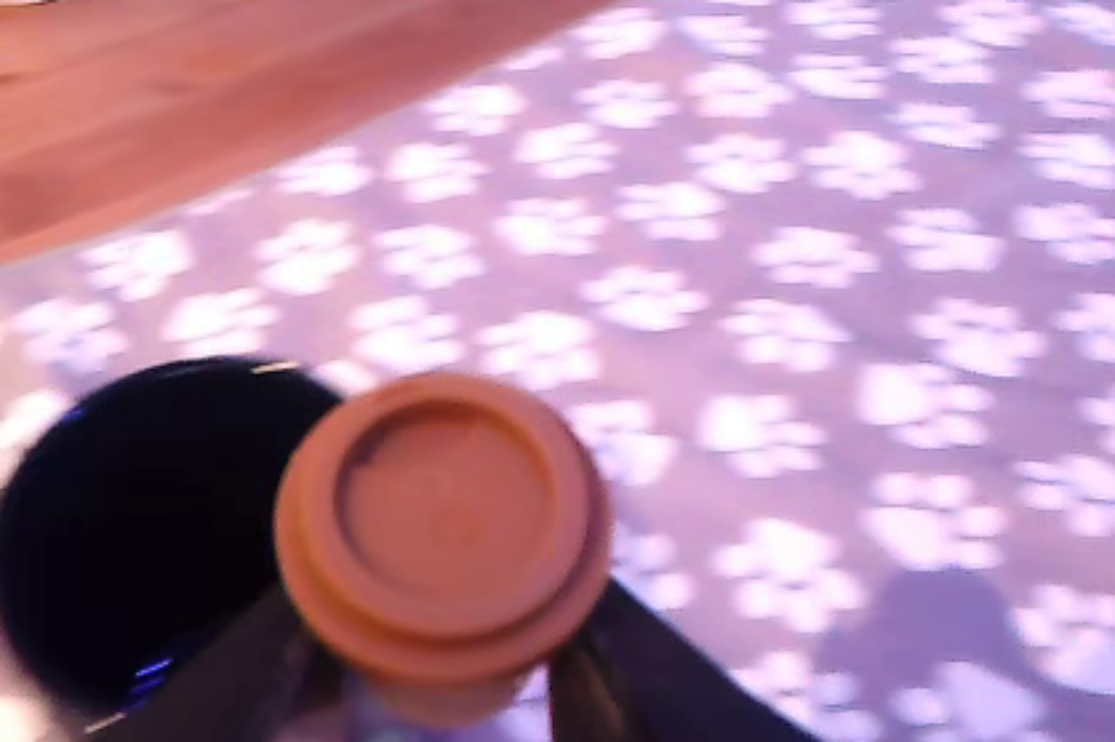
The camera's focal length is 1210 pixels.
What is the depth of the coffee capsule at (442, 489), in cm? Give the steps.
Actual size ≈ 2.7 cm
Endpoints: (442, 372), (442, 687)
Size in pixels = 687 - 372 = 315 px
Depth = focal length * actual size / size in pixels = 1210 * 2.7 / 315 = 10.4 cm
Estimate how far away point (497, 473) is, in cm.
10.3
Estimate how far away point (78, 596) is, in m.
0.251
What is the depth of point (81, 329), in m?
0.382
